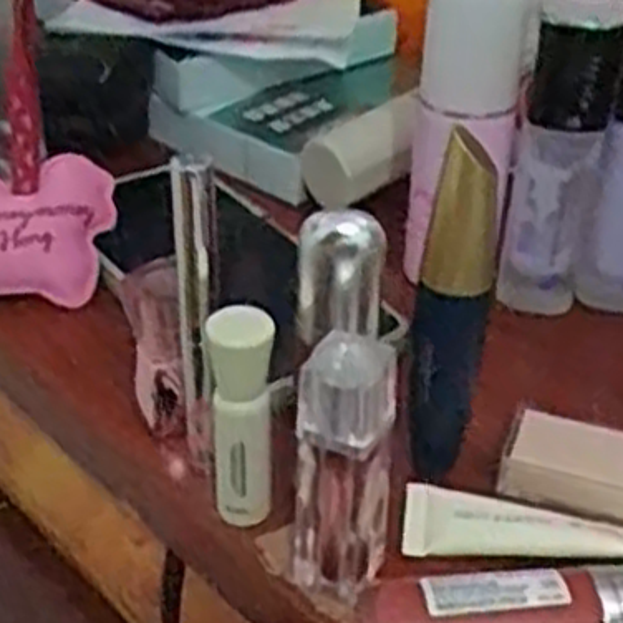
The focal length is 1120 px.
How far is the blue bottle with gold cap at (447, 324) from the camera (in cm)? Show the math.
Edge pixels: (479, 141), (423, 481)
Real size ≈ 10.4 cm
Size in pixels = √((479 − 423)² + (481 − 141)²) = 345 px
Distance = focal length × real size / size in pixels = 1120 × 10.4 / 345 = 33.8 cm
